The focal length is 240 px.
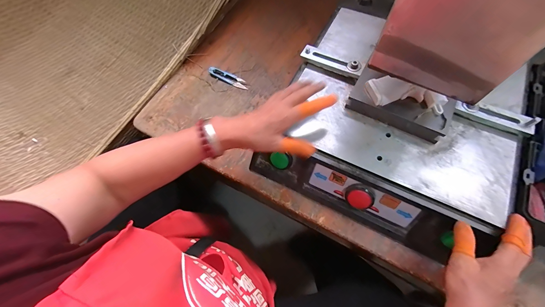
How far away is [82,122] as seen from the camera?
756mm

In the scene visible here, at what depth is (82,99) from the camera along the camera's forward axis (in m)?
0.78

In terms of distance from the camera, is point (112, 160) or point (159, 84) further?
point (159, 84)

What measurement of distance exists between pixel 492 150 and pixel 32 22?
1.40 metres

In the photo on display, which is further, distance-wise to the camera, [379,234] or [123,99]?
[123,99]

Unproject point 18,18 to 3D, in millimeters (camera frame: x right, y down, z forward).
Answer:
(-911, -483, 863)

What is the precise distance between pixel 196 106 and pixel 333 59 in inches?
11.99

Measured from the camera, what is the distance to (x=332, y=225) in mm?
418

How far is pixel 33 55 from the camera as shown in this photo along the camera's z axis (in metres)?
0.89

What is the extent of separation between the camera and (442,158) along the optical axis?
36.7 cm

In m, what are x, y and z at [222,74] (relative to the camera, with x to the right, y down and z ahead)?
(-0.115, -0.185, 0.559)

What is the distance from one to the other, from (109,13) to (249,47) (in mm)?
643

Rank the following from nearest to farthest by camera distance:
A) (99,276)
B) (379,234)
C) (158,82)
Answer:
(99,276), (379,234), (158,82)

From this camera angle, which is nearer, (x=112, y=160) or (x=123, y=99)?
(x=112, y=160)

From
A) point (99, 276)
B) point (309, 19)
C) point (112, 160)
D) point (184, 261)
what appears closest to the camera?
point (99, 276)

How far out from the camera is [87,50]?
0.87m

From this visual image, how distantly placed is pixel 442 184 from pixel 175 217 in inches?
19.79

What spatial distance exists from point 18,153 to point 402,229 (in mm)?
1002

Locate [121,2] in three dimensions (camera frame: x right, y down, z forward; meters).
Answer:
(-0.541, -0.541, 0.863)

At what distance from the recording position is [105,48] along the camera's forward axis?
33.69 inches

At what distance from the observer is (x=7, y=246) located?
6.78 inches

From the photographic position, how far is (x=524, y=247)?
30.1 cm

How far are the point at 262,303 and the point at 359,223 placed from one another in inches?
8.33
